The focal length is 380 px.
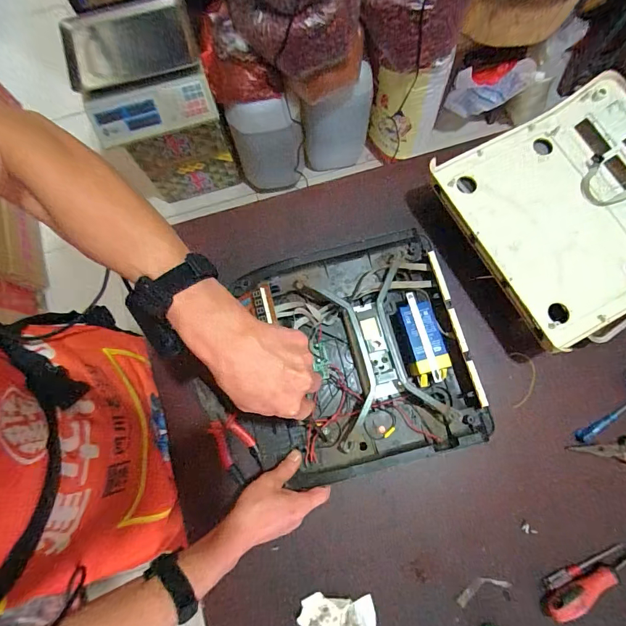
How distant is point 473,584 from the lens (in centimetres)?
52.0

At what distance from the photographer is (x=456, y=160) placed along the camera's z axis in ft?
2.010

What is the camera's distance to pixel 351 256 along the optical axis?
1.909 ft

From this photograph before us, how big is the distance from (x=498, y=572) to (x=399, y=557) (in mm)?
135

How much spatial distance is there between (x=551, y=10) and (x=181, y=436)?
155.7cm

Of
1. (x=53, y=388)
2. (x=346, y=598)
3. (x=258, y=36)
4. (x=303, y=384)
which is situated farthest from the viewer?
(x=258, y=36)

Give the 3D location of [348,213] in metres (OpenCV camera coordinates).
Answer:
(0.064, -0.180, 0.685)

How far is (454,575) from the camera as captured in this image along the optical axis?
0.524 meters

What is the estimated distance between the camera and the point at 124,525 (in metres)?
0.459

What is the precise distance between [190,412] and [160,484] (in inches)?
4.01

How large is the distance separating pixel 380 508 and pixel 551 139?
2.155 feet

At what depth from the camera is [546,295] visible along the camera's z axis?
576 millimetres

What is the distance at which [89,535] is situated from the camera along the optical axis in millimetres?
418

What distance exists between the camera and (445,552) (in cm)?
53.0

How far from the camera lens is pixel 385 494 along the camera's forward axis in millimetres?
548

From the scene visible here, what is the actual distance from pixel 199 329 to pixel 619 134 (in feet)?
2.385

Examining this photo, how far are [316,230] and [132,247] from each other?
0.400m

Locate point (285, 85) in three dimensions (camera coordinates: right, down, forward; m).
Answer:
(-0.074, -0.618, 1.030)

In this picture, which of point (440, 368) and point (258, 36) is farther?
point (258, 36)

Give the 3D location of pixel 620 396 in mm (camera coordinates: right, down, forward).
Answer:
(473, 128, 582)

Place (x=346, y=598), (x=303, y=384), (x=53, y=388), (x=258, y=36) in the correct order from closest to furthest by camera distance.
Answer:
(x=303, y=384), (x=53, y=388), (x=346, y=598), (x=258, y=36)

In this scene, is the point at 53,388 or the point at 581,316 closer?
the point at 53,388

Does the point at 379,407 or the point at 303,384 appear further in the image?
the point at 379,407
